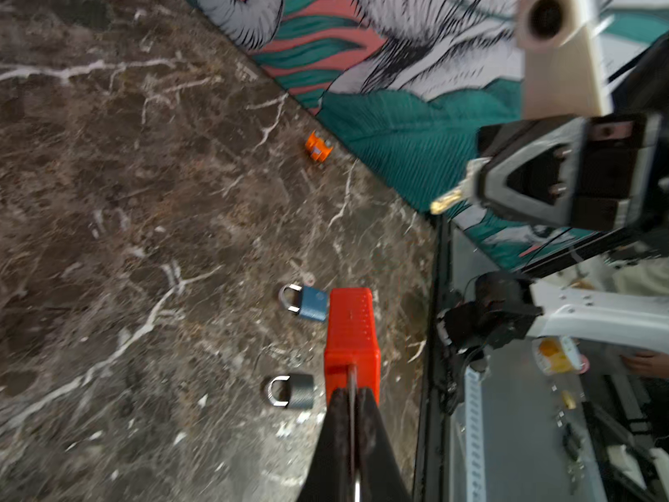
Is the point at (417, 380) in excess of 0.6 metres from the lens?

no

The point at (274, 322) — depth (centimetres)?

32.6 centimetres

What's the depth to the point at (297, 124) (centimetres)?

51.1 centimetres

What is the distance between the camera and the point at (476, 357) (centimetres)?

49.5 centimetres

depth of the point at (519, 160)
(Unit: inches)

6.1 inches

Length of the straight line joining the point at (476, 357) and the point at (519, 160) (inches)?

17.1 inches

